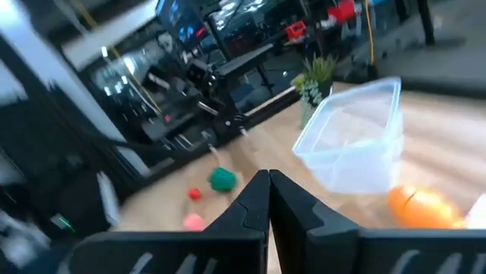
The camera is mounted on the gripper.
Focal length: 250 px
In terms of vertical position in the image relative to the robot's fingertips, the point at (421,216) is further down.
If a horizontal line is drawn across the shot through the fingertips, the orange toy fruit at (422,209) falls below it.
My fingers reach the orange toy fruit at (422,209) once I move 0.153m right, 0.088m down and 0.096m forward.
